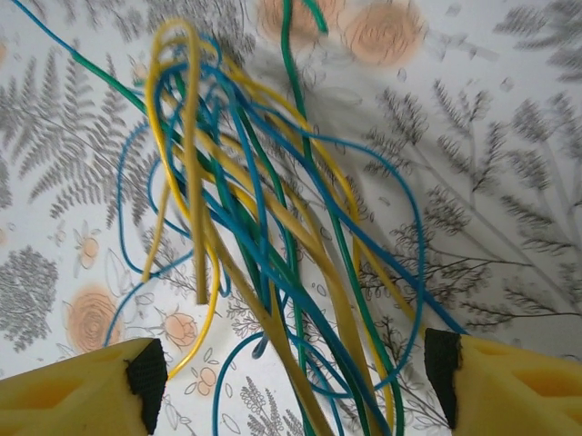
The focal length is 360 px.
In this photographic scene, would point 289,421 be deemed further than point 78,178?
No

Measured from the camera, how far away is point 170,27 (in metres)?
0.177

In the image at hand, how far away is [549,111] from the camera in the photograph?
0.122 meters

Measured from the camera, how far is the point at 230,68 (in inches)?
6.61

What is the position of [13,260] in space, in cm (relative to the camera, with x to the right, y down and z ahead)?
(-17.4, 2.6, 21.8)

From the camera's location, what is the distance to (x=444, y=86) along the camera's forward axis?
13.5 centimetres

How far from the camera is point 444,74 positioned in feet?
0.443

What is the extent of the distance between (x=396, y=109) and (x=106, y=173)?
154 millimetres

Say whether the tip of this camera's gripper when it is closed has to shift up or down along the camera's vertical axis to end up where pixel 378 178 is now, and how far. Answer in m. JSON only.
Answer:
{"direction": "up", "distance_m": 0.051}

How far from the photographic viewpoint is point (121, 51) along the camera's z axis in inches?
7.65

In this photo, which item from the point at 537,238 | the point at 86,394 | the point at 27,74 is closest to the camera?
the point at 86,394

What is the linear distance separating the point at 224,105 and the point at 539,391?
15.4cm

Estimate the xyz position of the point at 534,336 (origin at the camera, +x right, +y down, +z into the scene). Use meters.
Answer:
(0.083, 0.041, 0.121)

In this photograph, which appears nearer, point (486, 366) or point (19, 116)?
point (486, 366)

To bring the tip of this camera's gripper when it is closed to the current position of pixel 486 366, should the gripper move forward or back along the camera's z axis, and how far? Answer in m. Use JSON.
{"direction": "back", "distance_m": 0.022}

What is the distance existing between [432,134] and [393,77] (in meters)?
0.028

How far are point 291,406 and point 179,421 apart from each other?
6.0 cm

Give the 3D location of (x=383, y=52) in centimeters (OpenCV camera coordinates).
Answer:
(3.6, -6.7, 14.3)

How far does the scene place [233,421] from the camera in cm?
15.9

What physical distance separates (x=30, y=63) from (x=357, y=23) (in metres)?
0.206

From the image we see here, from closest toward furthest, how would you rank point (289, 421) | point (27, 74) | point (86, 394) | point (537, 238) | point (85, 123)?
point (86, 394) < point (537, 238) < point (289, 421) < point (85, 123) < point (27, 74)

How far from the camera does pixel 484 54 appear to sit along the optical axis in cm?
13.0

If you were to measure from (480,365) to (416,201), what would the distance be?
75 mm

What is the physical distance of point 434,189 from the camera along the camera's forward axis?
13.5 cm

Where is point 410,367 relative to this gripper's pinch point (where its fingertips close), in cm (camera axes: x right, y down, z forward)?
(4.3, 2.1, 4.1)

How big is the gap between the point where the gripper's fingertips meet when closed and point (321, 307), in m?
0.056

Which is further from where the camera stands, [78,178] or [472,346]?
[78,178]
